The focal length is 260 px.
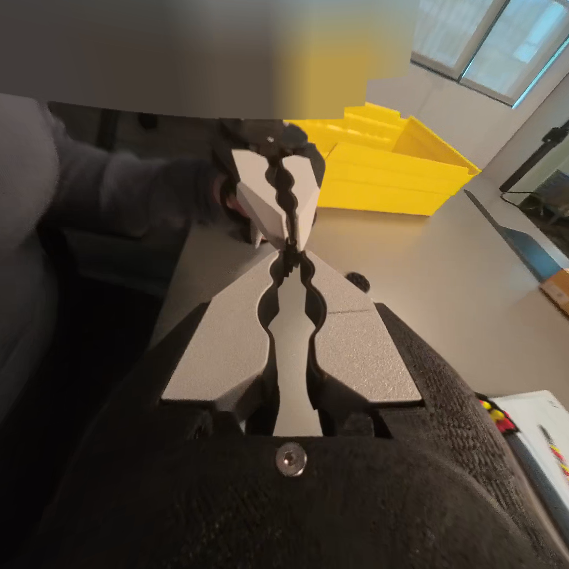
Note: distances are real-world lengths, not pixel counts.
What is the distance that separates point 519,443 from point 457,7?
3.237 m

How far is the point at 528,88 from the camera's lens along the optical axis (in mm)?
2395

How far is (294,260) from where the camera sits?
6.05 inches

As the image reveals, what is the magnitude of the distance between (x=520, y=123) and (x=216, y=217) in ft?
12.525

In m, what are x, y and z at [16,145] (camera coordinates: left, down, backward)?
(0.165, -0.086, -0.165)

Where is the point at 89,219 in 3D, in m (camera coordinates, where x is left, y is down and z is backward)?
(0.230, -0.078, -0.316)

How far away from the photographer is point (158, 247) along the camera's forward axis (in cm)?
111.8

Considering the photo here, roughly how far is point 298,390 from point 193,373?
0.527 ft

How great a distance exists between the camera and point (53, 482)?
205 millimetres

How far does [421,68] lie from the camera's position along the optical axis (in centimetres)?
227.9

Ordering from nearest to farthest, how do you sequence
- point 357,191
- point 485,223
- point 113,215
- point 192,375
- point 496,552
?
point 496,552 < point 192,375 < point 113,215 < point 357,191 < point 485,223

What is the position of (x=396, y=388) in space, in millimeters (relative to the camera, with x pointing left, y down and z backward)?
(-29, 26, -67)

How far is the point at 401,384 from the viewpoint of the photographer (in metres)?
0.068

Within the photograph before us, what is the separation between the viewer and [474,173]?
415 mm

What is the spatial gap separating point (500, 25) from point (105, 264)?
348.1cm

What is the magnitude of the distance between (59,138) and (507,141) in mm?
3931

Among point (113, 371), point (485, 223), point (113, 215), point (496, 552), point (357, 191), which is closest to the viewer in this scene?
point (496, 552)

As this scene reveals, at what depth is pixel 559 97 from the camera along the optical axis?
2326 millimetres

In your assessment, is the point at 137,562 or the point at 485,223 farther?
the point at 485,223

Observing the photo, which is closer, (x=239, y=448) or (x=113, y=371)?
(x=239, y=448)

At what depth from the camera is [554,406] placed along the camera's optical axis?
0.277 meters

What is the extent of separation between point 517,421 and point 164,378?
1.060ft
